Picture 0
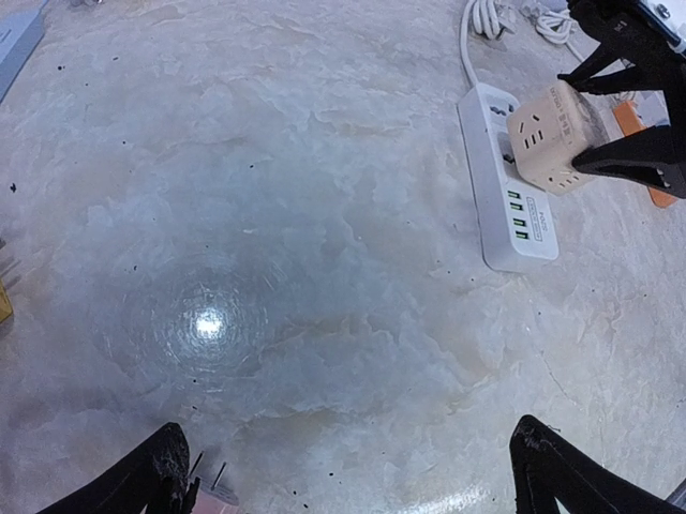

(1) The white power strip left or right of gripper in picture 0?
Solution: Right
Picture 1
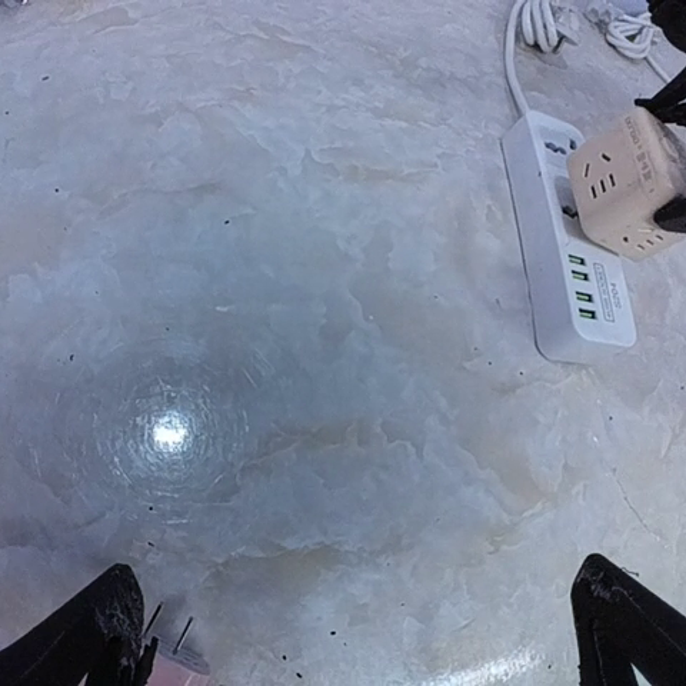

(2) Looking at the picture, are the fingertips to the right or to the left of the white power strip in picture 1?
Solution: Left
